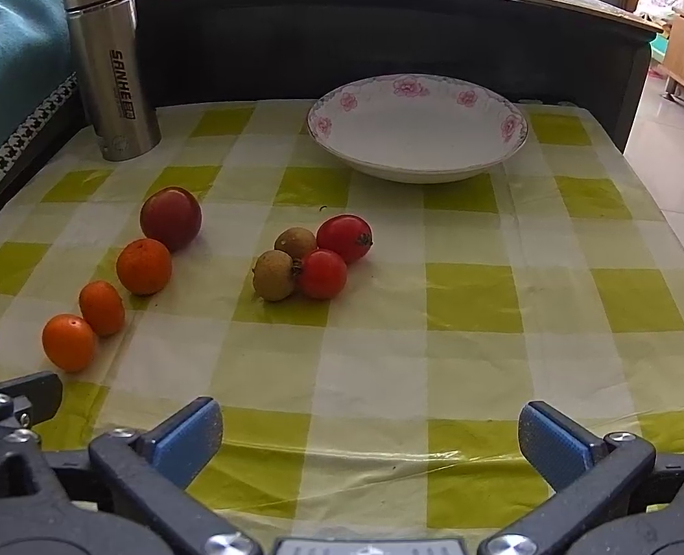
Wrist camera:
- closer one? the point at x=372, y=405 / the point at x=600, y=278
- the point at x=372, y=405
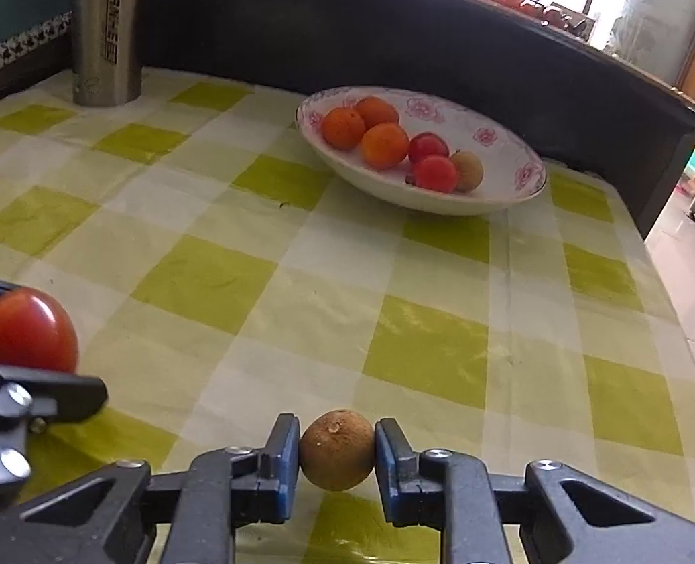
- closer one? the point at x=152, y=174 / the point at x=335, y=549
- the point at x=335, y=549
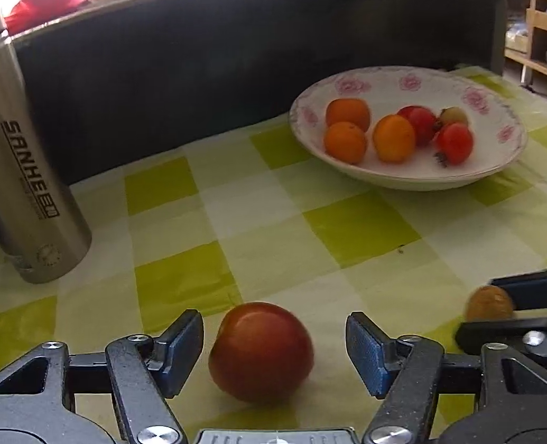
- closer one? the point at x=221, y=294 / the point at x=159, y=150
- the point at x=221, y=294
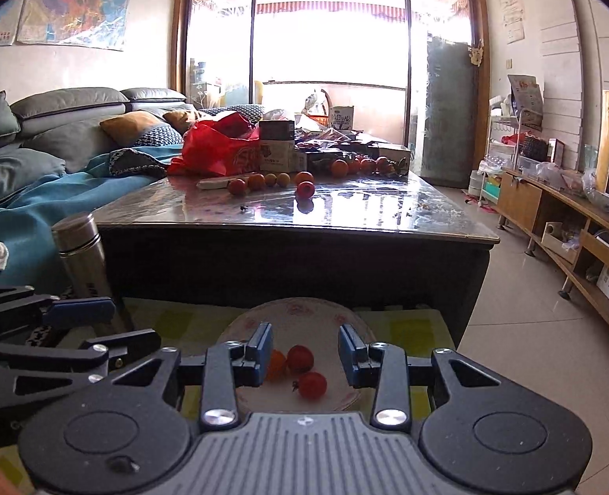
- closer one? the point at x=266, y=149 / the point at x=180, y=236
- the point at x=180, y=236
